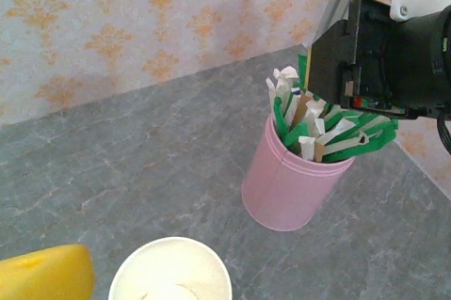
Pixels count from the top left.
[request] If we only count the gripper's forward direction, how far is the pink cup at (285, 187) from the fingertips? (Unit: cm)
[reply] Approximately 26.4 cm.
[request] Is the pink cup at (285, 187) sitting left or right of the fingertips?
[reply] Right, I think.
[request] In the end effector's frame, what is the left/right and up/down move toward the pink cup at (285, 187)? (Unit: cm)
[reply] Shift 1.7 cm right and 16.5 cm down.
